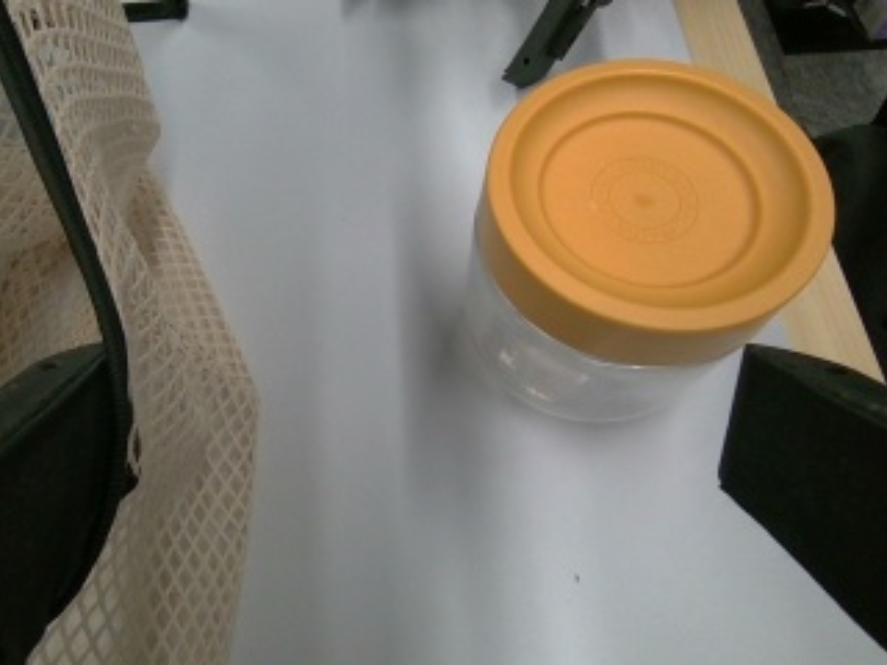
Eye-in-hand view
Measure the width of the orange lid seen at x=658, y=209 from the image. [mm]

75 mm

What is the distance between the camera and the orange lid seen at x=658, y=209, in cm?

14.6 cm

